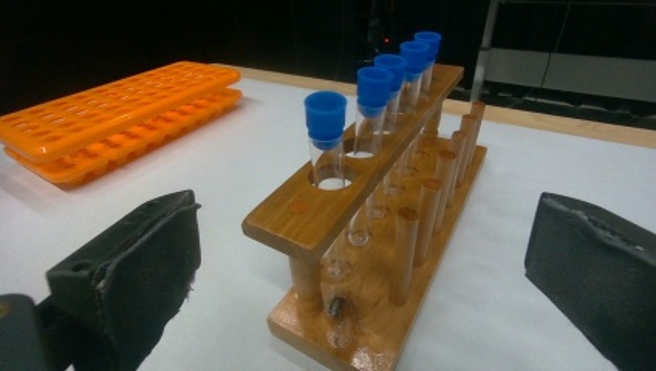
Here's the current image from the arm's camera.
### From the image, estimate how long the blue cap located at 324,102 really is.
0.020 m.

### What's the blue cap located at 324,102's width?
0.014 m.

